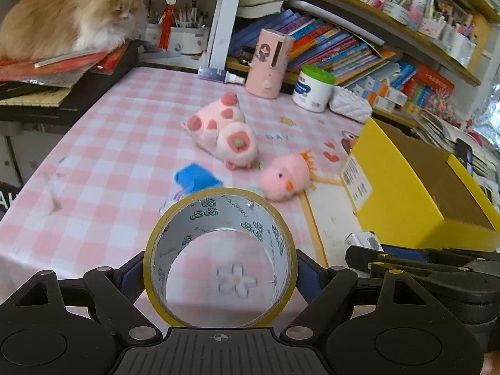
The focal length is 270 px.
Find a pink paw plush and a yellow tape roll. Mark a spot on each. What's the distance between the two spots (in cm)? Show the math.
Pink paw plush: pixel (217, 128), depth ≈ 35.6 cm
Yellow tape roll: pixel (203, 212), depth ≈ 15.4 cm
Gap in the image plane ≈ 9.7 cm
Depth gap = 35.6 - 15.4 = 20.2 cm
Straight-line distance = √(gap in the image plane² + depth gap²) = √(9.7² + 20.2²) = 22.4 cm
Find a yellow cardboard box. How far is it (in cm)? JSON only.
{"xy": [410, 192], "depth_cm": 25.7}
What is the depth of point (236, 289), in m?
0.25
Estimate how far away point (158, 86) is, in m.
0.56
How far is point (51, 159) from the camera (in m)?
0.32
